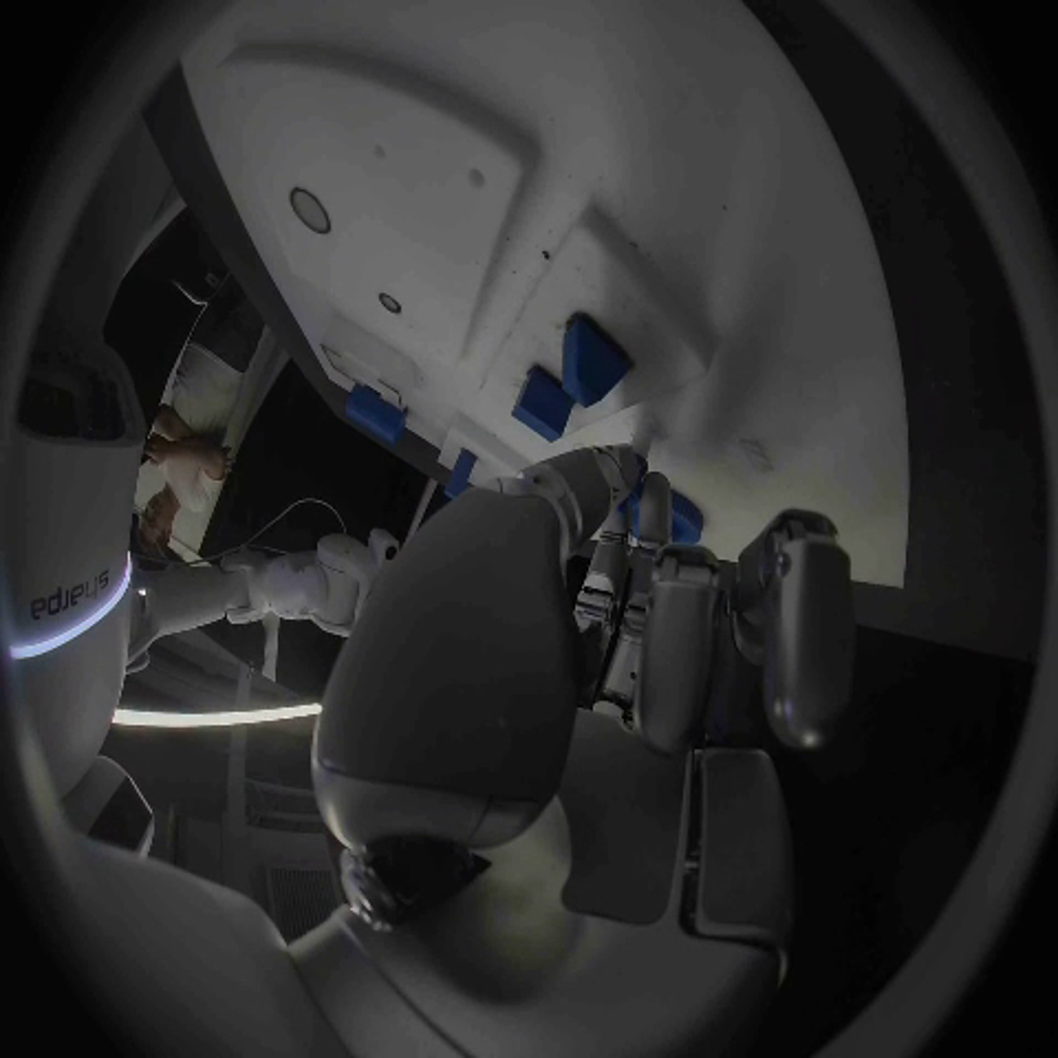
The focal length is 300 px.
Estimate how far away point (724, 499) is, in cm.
14.7
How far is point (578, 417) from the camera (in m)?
0.140
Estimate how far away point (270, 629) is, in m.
1.142
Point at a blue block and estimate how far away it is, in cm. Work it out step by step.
Position in the image: (541, 406)
Edges: (523, 389), (567, 419)
Apparent size = √((567 - 523)² + (419 - 389)²) = 53 px
Real size ≈ 2.1 cm
Distance = focal length × real size / apparent size = 300 × 2.1 / 53 = 11.9 cm
